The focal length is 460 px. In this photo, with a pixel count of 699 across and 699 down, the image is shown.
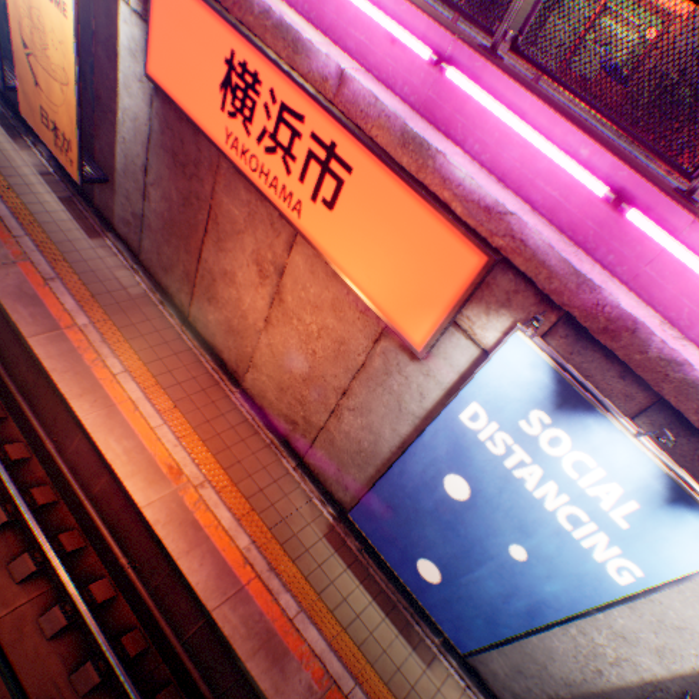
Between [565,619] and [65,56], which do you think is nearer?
[565,619]

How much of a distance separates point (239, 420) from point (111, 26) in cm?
736

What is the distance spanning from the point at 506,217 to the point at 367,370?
3.07 m

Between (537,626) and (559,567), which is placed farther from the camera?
(537,626)

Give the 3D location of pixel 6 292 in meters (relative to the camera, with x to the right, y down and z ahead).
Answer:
(-6.65, -1.06, 9.19)

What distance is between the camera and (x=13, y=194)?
36.1 ft

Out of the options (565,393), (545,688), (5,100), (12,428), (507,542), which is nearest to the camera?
(565,393)

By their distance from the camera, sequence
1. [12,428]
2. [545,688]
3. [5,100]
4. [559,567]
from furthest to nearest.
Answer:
[5,100] > [12,428] > [545,688] > [559,567]

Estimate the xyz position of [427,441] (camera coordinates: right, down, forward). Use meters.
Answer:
(0.97, 1.16, 5.57)

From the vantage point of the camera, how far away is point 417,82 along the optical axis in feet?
17.8

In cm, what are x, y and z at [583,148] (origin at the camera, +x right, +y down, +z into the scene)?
(224, -190, 448)

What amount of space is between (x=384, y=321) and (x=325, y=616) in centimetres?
497

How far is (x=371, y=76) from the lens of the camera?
5650 mm

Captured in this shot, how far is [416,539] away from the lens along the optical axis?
20.6ft

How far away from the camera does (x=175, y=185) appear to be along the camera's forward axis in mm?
8851

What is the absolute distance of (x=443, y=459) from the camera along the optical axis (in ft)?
18.0

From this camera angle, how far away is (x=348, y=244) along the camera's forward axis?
20.3ft

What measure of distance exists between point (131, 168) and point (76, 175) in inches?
50.0

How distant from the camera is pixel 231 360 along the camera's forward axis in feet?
31.0

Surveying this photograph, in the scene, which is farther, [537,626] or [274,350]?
[274,350]

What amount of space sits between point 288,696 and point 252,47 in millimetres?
8978

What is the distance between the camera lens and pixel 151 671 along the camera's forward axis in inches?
273

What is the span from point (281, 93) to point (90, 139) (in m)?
6.54
